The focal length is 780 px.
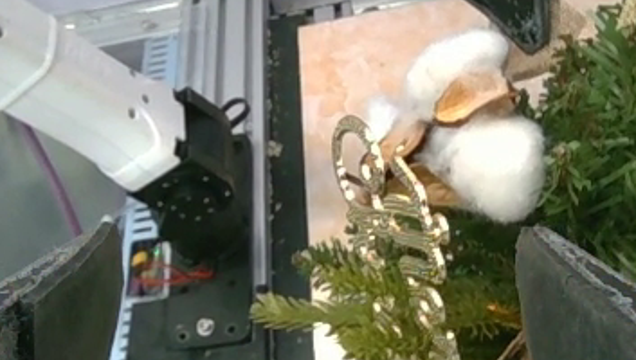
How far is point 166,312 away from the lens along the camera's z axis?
63.8 cm

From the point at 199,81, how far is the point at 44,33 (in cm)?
31.2

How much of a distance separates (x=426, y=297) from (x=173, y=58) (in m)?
0.620

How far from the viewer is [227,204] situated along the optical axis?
0.585 m

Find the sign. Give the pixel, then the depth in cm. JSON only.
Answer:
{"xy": [404, 240], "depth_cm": 23.9}

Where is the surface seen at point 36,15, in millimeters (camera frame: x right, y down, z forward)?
(-170, -100, 472)

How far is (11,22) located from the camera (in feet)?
1.463

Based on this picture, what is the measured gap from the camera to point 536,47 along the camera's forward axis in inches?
13.24

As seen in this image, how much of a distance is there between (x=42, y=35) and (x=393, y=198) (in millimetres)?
308

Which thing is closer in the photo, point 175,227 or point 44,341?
point 44,341

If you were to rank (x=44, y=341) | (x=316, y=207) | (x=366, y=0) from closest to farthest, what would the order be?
(x=44, y=341) → (x=316, y=207) → (x=366, y=0)

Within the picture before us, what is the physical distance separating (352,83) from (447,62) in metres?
0.482

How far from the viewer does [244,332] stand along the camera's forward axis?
0.614 m

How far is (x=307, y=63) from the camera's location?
762 mm

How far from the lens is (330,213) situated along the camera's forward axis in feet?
2.185

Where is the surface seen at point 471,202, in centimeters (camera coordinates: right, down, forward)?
(4.8, 0.7, 24.2)

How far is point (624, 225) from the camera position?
24.3 cm

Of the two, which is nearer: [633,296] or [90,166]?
[633,296]
